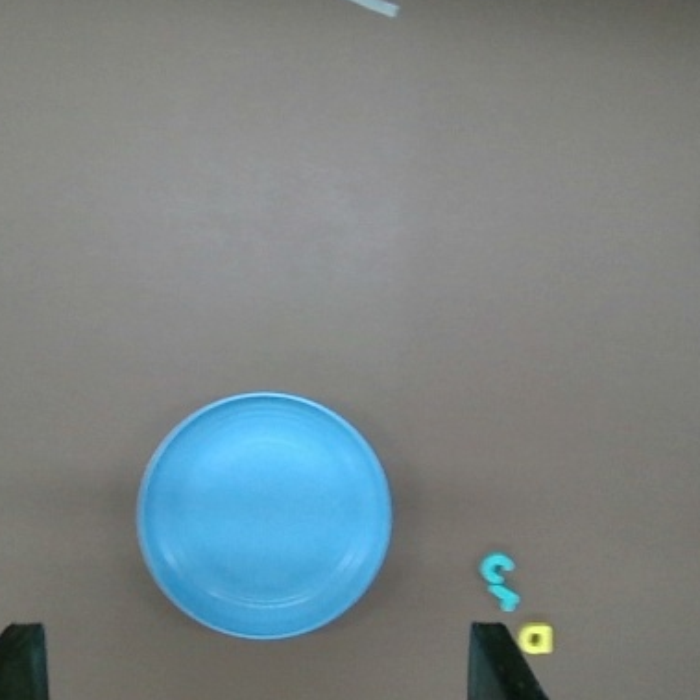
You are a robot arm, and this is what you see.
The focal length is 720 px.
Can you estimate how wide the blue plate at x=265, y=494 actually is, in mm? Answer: Roughly 201 mm.
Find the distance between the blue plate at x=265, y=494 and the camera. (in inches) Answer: Roughly 23.1 in.
